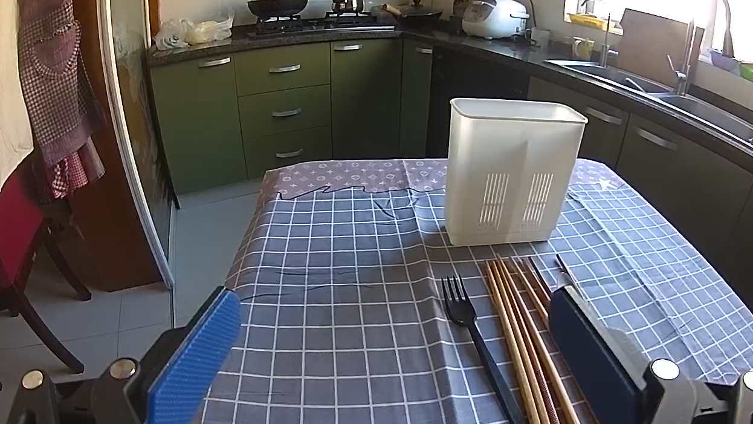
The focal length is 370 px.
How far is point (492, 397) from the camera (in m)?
0.251
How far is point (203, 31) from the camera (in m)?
1.555
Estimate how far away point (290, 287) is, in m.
0.354
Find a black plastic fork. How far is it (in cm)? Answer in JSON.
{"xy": [481, 354], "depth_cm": 28.6}
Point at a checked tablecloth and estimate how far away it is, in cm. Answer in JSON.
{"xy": [336, 336], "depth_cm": 30.4}
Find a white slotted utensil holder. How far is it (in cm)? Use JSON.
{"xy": [515, 172], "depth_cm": 37.2}
